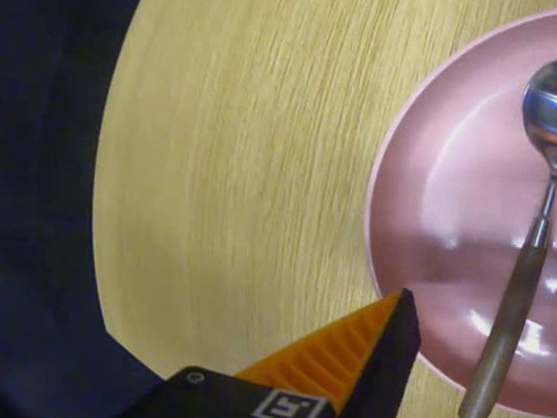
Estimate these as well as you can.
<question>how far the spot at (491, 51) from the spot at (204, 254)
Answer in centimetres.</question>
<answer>Straight line: 25.3 centimetres.</answer>
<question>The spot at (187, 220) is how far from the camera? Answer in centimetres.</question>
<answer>About 33.4 centimetres from the camera.</answer>
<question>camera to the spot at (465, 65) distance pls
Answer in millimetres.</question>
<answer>About 159 millimetres from the camera.</answer>
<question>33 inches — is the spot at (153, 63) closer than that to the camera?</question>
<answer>Yep.</answer>
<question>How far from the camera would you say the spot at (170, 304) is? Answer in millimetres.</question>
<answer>About 368 millimetres from the camera.</answer>
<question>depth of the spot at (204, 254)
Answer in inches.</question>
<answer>Estimated at 12.7 inches.</answer>
